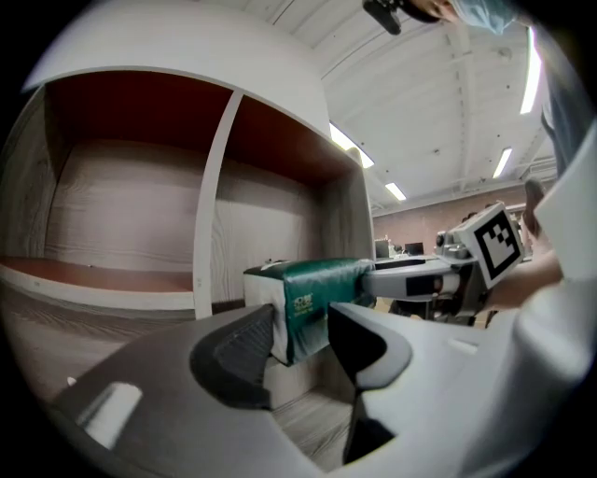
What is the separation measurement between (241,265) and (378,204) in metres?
4.829

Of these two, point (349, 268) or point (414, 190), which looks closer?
point (349, 268)

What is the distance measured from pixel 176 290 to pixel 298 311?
8.4cm

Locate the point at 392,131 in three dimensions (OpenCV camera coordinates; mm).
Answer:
(1431, -1651, 1632)

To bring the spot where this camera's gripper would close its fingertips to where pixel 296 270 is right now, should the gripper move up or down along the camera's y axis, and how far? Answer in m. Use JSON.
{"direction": "up", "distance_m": 0.030}

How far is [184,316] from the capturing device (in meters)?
0.146

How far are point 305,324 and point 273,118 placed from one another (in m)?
0.232

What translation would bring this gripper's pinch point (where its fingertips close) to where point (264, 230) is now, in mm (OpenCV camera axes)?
(-73, -67, 145)

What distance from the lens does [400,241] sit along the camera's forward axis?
388.0 centimetres

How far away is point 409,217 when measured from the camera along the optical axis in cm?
373.4

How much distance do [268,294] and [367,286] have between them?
0.354 feet

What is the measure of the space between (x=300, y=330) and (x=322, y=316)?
0.066ft

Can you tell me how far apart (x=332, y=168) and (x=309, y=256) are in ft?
0.638

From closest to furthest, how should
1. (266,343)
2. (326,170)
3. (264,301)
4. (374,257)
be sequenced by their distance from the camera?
(266,343)
(264,301)
(374,257)
(326,170)

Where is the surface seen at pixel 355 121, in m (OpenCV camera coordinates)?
(0.800, -1.653, 1.590)

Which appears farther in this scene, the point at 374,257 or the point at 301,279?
the point at 374,257

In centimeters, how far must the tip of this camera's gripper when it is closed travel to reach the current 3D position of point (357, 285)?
6.4

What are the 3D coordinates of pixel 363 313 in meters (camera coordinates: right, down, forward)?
(0.037, 0.044, 0.072)

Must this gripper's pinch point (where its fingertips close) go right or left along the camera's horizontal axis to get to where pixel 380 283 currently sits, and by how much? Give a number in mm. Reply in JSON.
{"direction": "right", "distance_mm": 76}

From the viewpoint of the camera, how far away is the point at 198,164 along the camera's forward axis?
19.2cm

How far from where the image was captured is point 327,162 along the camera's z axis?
251mm

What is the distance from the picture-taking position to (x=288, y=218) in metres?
0.291

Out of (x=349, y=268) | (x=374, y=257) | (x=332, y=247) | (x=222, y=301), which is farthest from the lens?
(x=332, y=247)

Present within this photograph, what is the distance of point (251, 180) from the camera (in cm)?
24.9

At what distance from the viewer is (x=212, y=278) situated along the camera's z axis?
187 mm

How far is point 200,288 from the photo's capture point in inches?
3.07

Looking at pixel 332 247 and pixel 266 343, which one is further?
pixel 332 247
